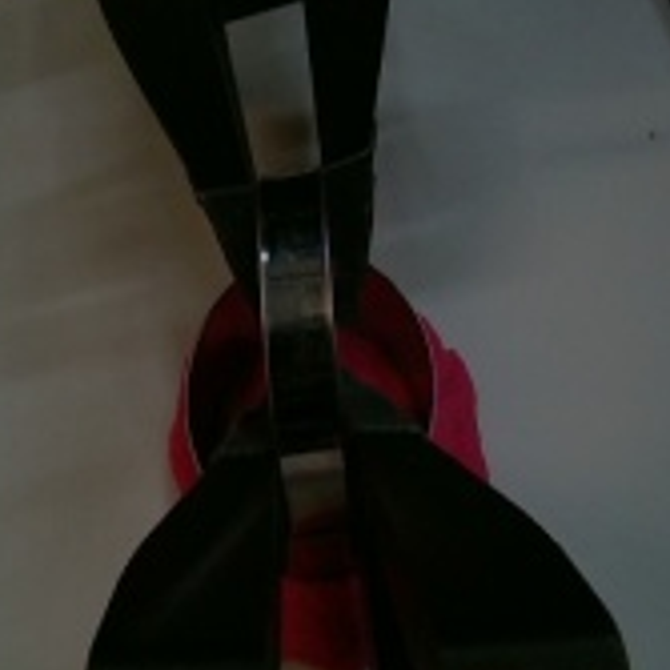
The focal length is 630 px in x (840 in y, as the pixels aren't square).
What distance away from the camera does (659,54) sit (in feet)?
0.591

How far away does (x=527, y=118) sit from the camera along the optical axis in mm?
174

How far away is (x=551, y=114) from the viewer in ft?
0.572

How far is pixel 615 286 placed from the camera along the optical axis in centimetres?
16.2

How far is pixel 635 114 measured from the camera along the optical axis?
17.5 cm

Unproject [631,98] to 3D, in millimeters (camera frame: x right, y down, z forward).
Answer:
(77, -46, 176)

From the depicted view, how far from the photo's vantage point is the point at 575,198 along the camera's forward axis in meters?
0.168

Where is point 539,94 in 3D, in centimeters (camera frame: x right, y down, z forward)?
(5.3, -4.7, 17.6)

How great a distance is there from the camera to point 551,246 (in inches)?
6.47

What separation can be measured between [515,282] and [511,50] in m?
0.051

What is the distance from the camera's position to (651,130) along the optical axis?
174 millimetres

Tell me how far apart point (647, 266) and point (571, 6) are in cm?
5.9

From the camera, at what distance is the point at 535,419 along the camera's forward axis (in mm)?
153

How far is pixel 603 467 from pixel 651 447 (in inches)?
0.47

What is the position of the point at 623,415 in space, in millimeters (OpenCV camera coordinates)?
(68, 15, 154)
